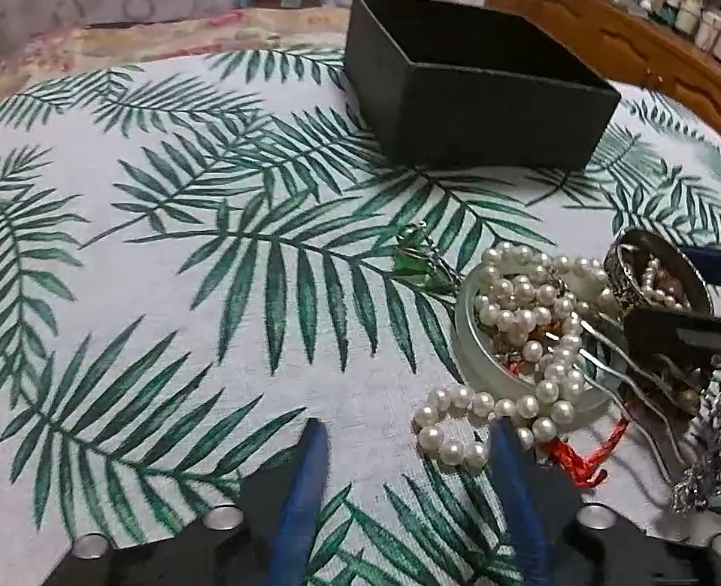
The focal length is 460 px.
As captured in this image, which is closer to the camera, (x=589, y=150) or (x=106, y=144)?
(x=106, y=144)

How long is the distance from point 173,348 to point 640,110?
42.3cm

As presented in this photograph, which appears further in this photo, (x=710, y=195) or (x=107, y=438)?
(x=710, y=195)

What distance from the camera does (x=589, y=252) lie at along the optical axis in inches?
8.04

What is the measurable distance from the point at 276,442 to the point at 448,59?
28.4 centimetres

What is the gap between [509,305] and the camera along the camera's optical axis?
159 mm

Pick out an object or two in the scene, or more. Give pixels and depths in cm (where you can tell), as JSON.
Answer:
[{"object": "pale bangle", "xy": [476, 337]}, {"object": "silver hairpin", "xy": [630, 382], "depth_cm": 15.1}, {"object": "open black box", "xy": [480, 104], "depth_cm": 20.1}, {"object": "red cord", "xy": [589, 466]}, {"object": "white pearl strand", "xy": [525, 314]}, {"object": "leaf-print tablecloth", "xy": [126, 284], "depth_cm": 16.1}]

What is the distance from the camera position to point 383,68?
212mm

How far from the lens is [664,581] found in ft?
0.18

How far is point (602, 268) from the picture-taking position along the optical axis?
0.16m

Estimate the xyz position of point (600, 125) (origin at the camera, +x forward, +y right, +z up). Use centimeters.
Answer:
(22.2, 13.2, 9.6)

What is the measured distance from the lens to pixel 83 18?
4.780 feet

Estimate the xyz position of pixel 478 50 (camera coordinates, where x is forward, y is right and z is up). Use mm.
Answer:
(296, 81, 178)

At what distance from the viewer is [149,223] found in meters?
0.18

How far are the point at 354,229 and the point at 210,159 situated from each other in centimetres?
8.5

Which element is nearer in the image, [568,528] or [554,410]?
[568,528]

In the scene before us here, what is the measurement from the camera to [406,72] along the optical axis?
18.5 cm

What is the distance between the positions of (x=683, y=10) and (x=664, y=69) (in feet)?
1.55
